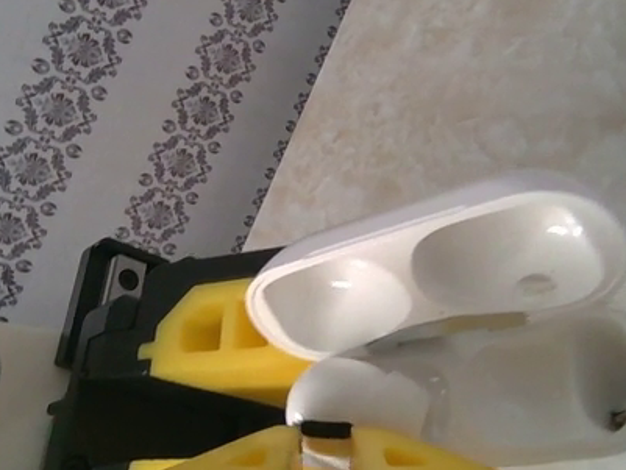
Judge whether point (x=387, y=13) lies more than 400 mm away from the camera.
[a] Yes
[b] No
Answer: a
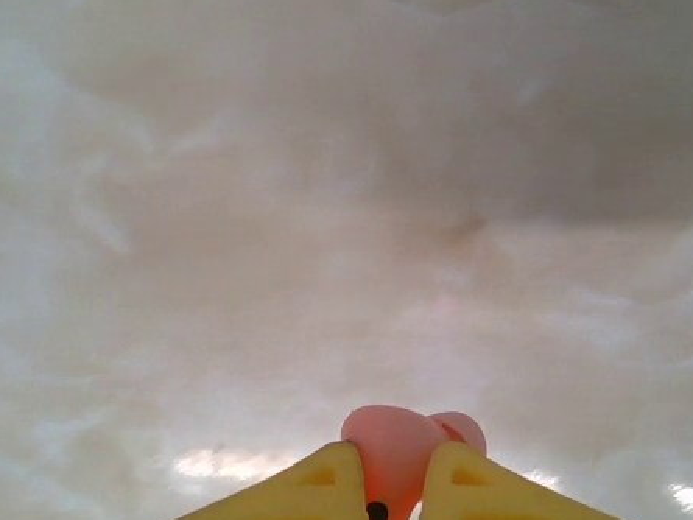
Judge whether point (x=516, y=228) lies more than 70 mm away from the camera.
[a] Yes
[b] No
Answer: a
